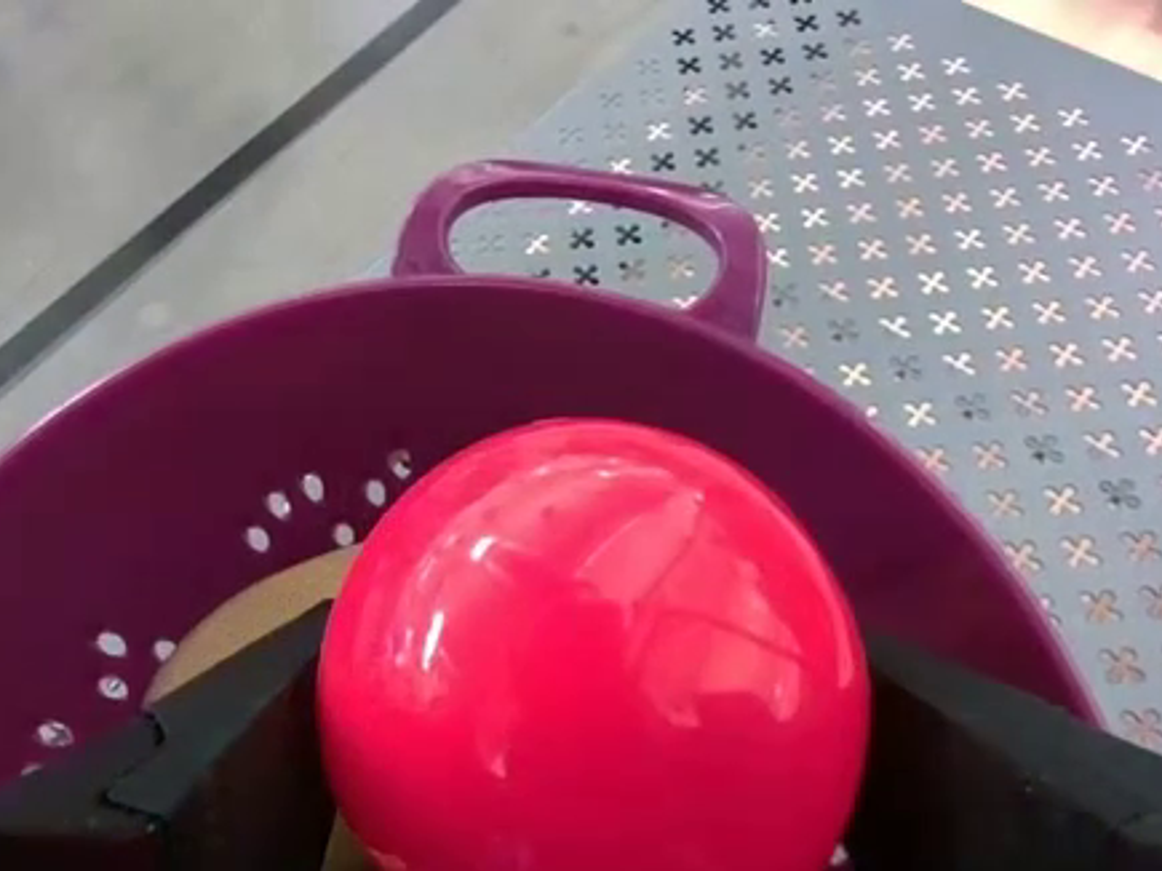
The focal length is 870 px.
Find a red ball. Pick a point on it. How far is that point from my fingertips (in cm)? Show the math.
Where the fingertips would meet: pixel (579, 640), depth: about 11.0 cm
Red ball: pixel (586, 669), depth: about 6.9 cm
Forward = object depth - fingertip depth = 6.9 - 11.0 = -4.1 cm
Right of the fingertips: about -0.3 cm
Down from the fingertips: about -0.5 cm
Total distance = sqrt(forward^2 + right^2 + down^2) = sqrt((-4.1)^2 + (-0.3)^2 + (-0.5)^2) = 4.1 cm
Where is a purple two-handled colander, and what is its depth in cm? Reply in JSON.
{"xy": [41, 589], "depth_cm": 12.5}
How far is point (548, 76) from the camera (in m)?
1.65
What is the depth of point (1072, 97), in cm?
21.3
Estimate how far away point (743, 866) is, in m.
0.07
